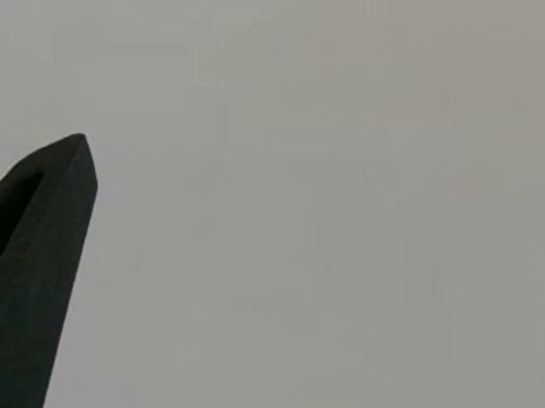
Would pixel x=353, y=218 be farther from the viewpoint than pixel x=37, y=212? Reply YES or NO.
YES.
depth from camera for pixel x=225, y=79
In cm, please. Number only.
42.4
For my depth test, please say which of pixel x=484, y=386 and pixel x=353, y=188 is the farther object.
pixel x=353, y=188
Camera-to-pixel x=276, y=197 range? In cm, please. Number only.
37.1
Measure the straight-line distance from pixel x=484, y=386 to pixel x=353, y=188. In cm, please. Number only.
10.6
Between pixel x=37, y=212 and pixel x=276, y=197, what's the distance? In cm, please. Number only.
26.7
